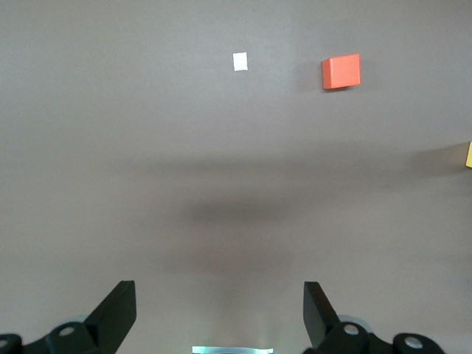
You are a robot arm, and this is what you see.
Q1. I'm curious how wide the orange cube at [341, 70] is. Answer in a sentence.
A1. Width-wise, the orange cube at [341, 70] comes in at 6.0 cm.

